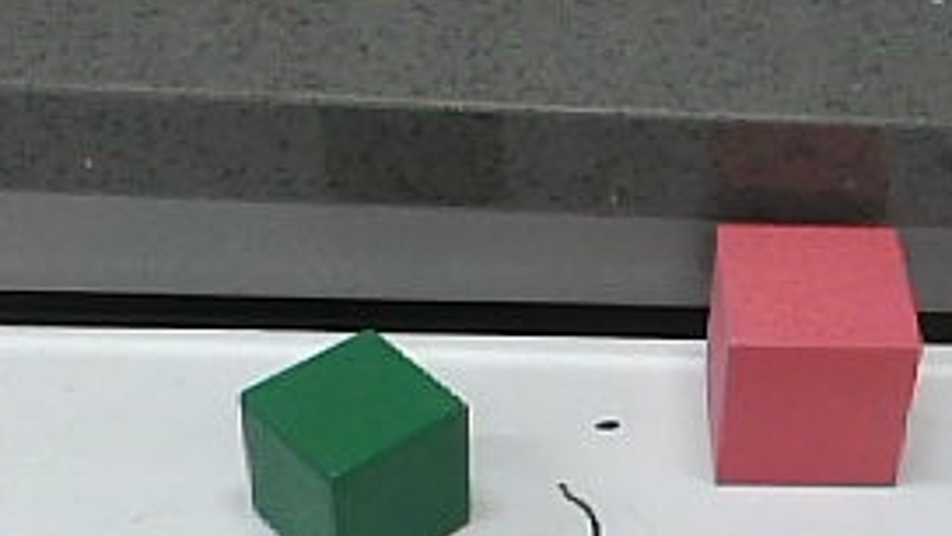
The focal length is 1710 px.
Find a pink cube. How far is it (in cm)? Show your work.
Position in the image: (817, 334)
Opposite edges: (813, 229), (813, 481)
Size in the image = 481 - 229 = 252 px
True size ≈ 8.0 cm
Distance = focal length × true size / size in the image = 1710 × 8.0 / 252 = 54.3 cm
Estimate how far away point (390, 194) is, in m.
0.56
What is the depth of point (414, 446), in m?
0.49
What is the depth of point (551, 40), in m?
0.57
